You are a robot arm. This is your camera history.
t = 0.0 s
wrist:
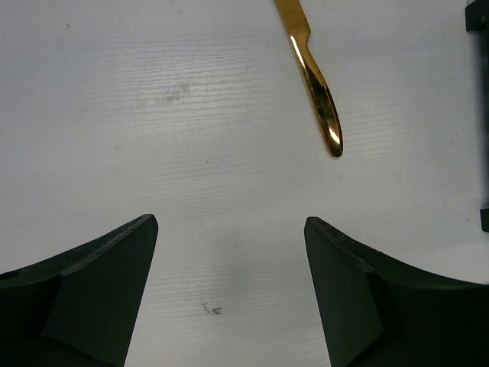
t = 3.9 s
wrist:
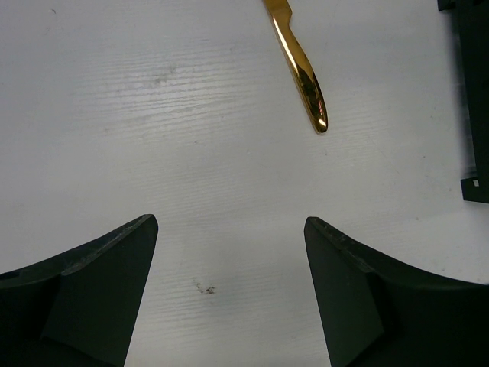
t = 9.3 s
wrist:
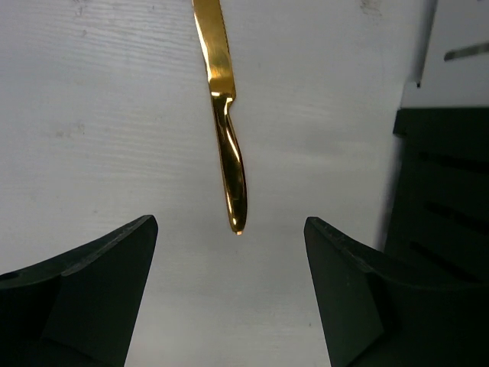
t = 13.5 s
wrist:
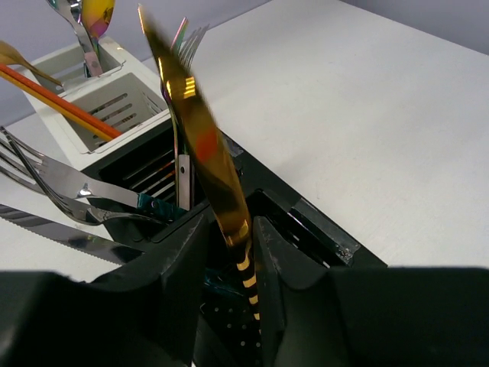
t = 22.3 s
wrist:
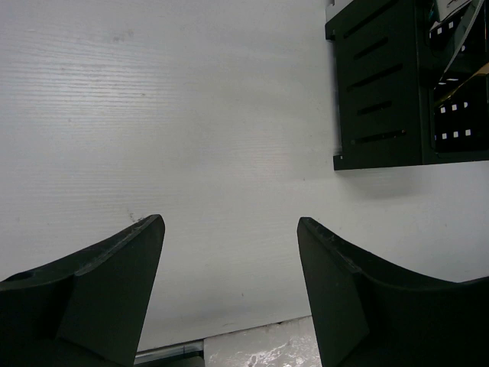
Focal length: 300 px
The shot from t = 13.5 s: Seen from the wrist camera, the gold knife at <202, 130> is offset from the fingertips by 11mm left.
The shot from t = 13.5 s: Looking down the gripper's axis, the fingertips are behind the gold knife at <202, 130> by 21mm.
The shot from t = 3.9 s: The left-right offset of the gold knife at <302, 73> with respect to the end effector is 56mm right.
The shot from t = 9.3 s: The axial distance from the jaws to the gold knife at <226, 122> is 94mm.
